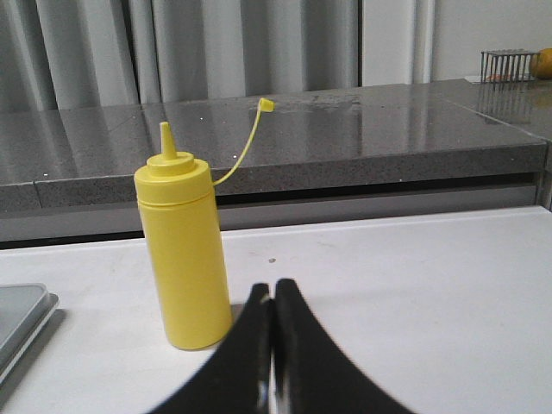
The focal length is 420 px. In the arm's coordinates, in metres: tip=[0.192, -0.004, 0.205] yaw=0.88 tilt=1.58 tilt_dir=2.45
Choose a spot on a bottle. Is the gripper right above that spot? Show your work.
Bottle: pixel (175, 191)
Where the gripper would land: below the image
Offset right in the image ≈ -0.082 m
Offset up in the image ≈ 0.207 m
Image right, in the arm's axes = (cos(yaw), sin(yaw)) = (cos(0.88), sin(0.88)) = (0.637, 0.771)
Image up, in the arm's axes = (-sin(yaw), cos(yaw)) = (-0.771, 0.637)
Move = offset right × image right + offset up × image up = -0.082 × (0.637, 0.771) + 0.207 × (-0.771, 0.637) = (-0.212, 0.069) m
Target = tip + move = (0.192, -0.004) + (-0.212, 0.069) = (-0.020, 0.065) m
Distance to move = √((-0.212)² + 0.069²) = 0.223 m
Lined up (within 0.02 m)? 0.223 ≥ 0.02, so no
